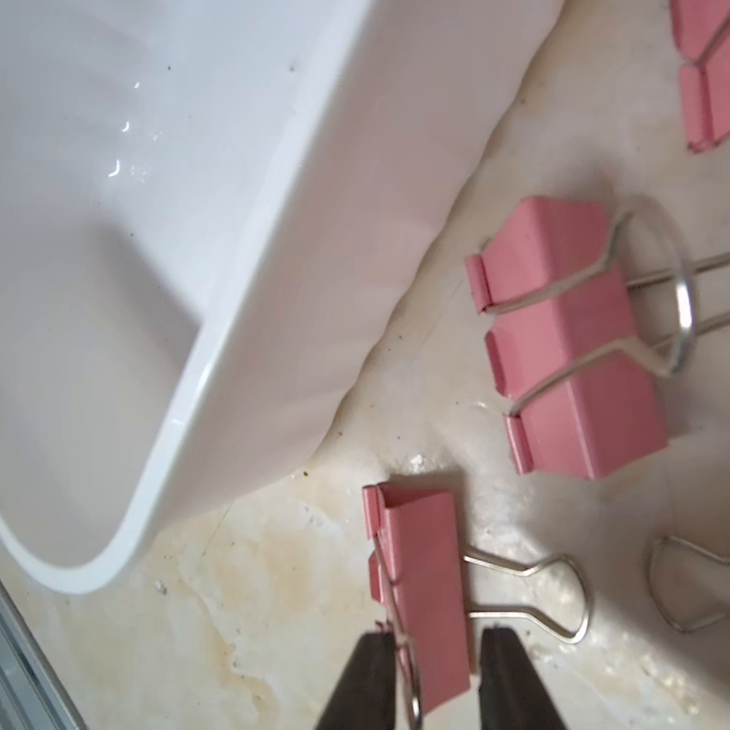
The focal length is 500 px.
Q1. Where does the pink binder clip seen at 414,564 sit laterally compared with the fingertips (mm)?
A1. left by 5

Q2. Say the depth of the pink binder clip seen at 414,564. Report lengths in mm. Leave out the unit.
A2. 125

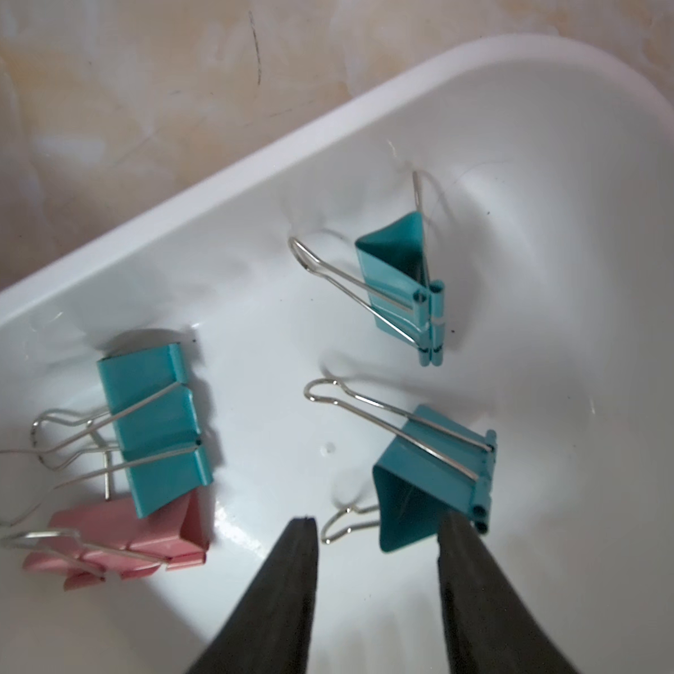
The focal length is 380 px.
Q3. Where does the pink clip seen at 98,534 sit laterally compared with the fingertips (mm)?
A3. left by 99

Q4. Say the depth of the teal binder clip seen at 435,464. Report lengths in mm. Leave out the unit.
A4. 116

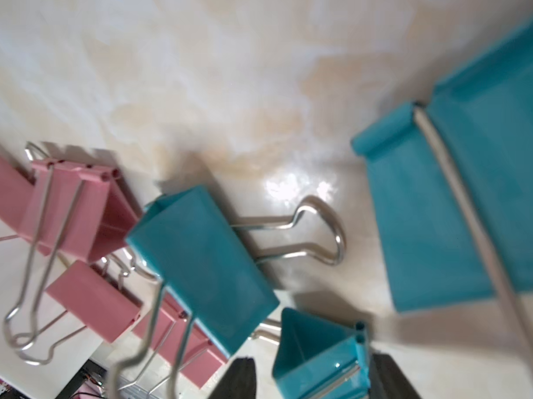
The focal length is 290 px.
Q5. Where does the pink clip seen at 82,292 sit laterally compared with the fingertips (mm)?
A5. left by 143

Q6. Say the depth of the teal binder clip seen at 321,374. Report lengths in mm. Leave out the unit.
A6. 97

